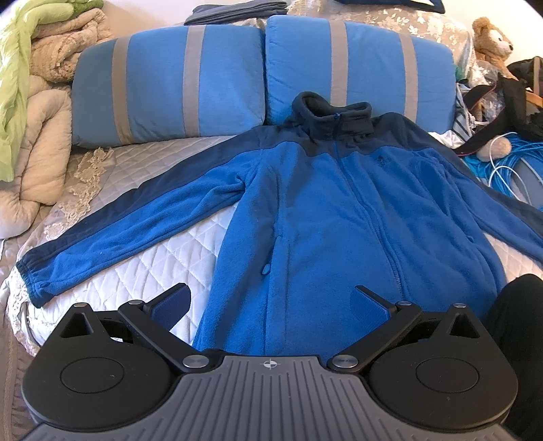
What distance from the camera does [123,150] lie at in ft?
2.022

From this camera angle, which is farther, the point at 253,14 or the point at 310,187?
the point at 253,14

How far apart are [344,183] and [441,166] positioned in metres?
0.224

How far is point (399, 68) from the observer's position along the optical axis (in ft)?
1.690

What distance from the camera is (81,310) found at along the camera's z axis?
0.073 m

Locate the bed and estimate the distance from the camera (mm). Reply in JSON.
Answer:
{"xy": [163, 257], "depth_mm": 353}

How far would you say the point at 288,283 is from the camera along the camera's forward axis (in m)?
0.311

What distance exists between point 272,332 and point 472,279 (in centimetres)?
30.5

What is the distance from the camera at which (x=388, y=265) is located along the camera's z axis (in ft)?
1.053

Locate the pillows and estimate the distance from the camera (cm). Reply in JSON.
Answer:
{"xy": [169, 84], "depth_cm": 53.2}

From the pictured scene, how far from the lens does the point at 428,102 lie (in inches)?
21.66

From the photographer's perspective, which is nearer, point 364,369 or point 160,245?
point 364,369

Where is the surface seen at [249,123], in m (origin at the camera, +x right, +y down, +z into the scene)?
(-0.054, -0.271, 0.611)

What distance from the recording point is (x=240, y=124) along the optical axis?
0.612 metres

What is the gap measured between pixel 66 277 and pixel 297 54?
0.703 meters

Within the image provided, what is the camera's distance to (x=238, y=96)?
0.572 metres

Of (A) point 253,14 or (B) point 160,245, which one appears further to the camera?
(A) point 253,14

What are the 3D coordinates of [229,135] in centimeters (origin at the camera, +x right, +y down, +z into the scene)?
(-10.9, -24.8, 63.5)

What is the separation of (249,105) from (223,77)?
102mm
